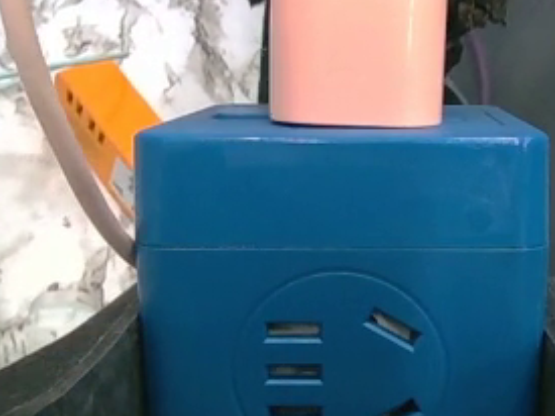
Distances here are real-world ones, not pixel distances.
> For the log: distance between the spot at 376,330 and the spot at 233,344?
2.0 cm
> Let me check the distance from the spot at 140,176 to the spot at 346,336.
3.6 cm
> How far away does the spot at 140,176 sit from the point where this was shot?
11.2 cm
